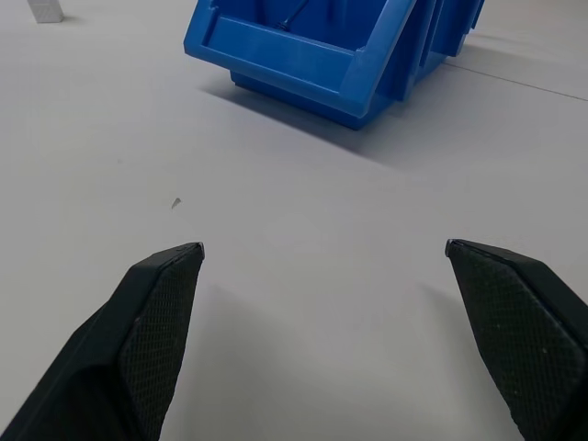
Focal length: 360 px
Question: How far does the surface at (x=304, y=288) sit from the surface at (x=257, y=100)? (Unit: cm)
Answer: The direct distance between the surface at (x=257, y=100) and the surface at (x=304, y=288) works out to 15.3 centimeters.

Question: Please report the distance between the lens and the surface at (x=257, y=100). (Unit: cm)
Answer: From where the picture was taken, the surface at (x=257, y=100) is about 24.2 centimeters away.

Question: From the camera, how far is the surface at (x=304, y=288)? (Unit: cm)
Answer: The distance between the lens and the surface at (x=304, y=288) is 13.5 centimeters.

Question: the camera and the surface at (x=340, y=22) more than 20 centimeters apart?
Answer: yep

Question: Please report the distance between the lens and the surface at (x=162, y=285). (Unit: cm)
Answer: Seen from the camera, the surface at (x=162, y=285) lies at a depth of 7.2 centimeters.

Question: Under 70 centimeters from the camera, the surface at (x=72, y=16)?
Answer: yep

